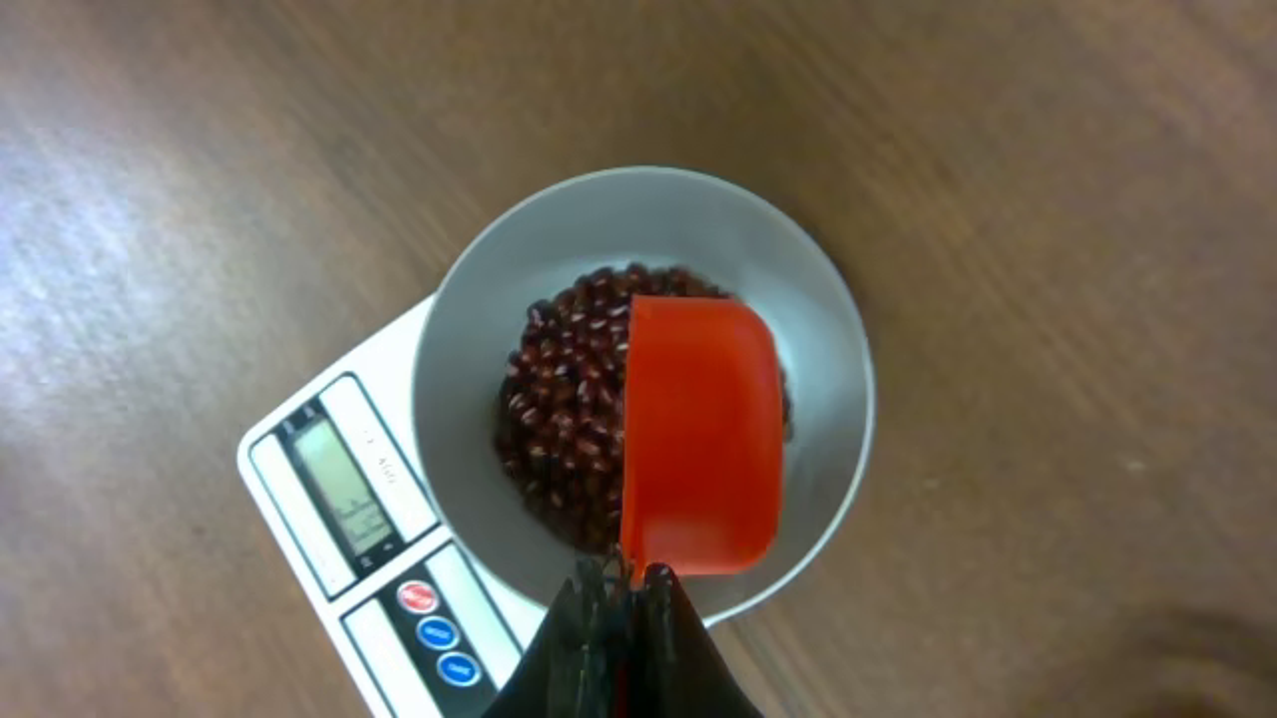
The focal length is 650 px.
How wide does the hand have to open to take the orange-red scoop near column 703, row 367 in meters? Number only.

0.026

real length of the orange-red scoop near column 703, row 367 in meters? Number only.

0.048

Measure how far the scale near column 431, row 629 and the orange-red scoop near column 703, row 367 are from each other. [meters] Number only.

0.172

